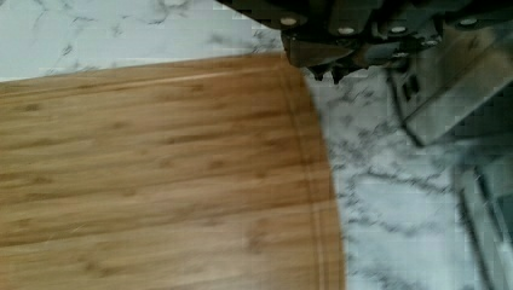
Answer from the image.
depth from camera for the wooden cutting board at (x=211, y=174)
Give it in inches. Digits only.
13.7
